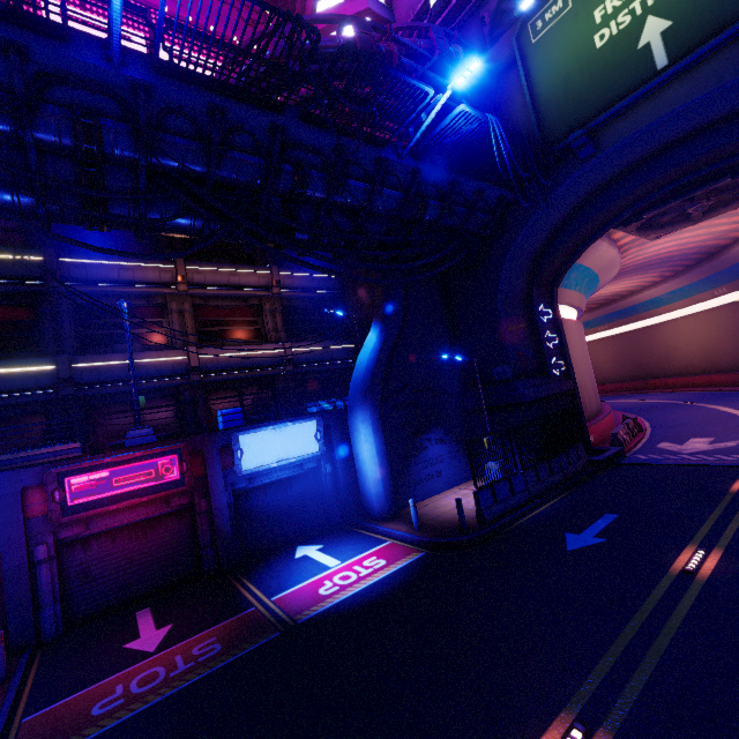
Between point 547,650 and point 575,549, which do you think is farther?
point 575,549

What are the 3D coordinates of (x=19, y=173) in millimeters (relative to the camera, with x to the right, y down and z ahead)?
(-7324, -4091, 7723)

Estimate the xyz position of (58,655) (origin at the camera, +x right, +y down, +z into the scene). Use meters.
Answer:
(-7.99, 7.34, 9.49)

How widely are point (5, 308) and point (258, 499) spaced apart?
13.5 m

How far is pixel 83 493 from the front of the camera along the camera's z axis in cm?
1093

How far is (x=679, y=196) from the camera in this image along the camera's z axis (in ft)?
51.8

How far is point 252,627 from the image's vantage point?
908cm

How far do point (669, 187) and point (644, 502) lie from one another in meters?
13.0

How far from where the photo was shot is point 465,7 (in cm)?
1959

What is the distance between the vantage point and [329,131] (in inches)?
408

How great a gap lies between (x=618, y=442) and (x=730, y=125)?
13.8 metres

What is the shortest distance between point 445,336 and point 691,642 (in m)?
14.5

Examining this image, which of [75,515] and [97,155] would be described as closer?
[97,155]

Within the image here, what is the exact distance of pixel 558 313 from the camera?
65.2 feet

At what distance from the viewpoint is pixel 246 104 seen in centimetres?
897

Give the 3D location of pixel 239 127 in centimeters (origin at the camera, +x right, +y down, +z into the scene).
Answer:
(-330, -614, 938)

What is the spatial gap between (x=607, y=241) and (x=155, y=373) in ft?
80.0

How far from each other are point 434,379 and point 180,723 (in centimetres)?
1456

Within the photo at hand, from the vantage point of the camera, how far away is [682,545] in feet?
29.9

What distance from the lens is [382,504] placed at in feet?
48.7

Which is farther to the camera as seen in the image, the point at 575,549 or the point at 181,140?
the point at 575,549

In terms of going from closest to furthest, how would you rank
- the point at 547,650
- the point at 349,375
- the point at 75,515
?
the point at 547,650
the point at 75,515
the point at 349,375

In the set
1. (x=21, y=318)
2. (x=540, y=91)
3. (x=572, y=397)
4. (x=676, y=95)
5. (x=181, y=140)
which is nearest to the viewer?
(x=181, y=140)
